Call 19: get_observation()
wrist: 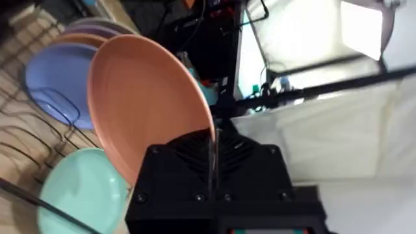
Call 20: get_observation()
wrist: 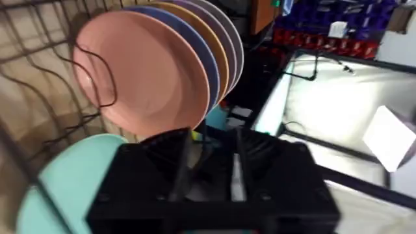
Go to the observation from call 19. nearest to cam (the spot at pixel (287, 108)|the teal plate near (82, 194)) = the teal plate near (82, 194)
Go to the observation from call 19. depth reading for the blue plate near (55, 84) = 0.4 m
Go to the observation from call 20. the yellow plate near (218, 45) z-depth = 0.3 m
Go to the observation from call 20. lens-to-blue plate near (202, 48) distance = 0.3 m
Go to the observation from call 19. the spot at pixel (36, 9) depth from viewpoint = 0.4 m
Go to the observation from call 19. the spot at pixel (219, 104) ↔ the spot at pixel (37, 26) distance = 1.2 m
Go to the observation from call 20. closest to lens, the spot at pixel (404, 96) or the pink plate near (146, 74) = the pink plate near (146, 74)
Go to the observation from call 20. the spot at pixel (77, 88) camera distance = 0.3 m
